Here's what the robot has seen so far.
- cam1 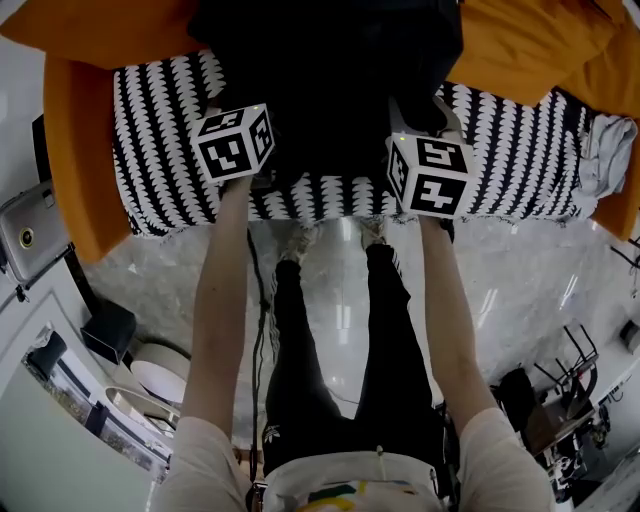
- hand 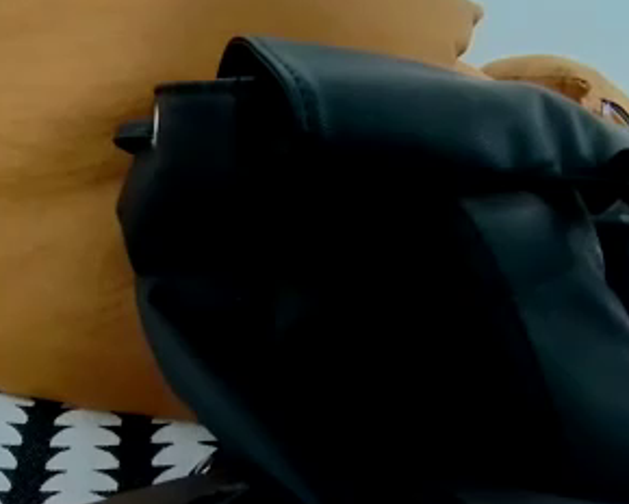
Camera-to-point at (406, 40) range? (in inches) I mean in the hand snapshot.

roughly 7.5 in

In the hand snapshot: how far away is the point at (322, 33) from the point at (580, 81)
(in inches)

roughly 10.6 in

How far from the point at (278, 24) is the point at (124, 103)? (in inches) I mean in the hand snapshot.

roughly 3.4 in

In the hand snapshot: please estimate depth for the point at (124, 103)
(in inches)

roughly 5.8 in

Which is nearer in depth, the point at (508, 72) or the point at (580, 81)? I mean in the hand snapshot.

the point at (580, 81)

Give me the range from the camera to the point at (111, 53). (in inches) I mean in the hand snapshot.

roughly 5.4 in

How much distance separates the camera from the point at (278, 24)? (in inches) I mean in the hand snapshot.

roughly 6.3 in

